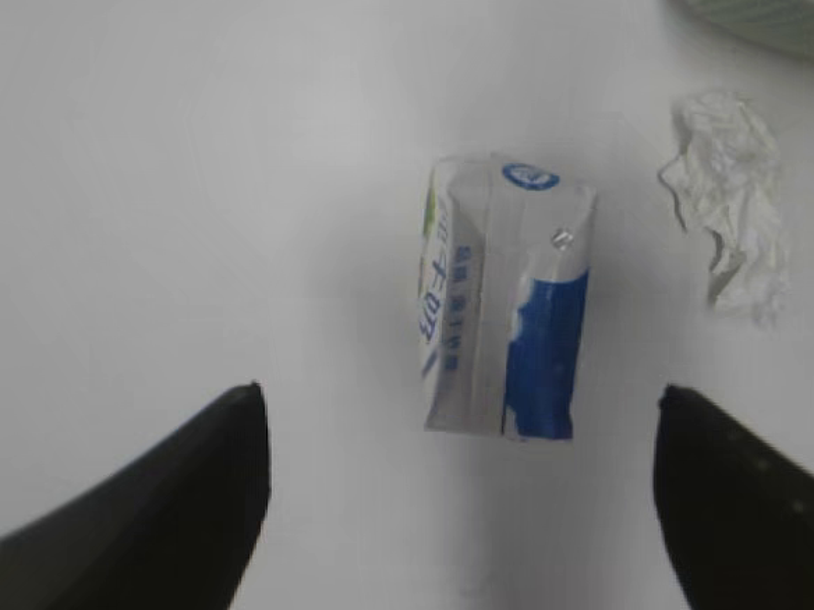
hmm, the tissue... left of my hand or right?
Right

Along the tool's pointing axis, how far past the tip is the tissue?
13.8 cm

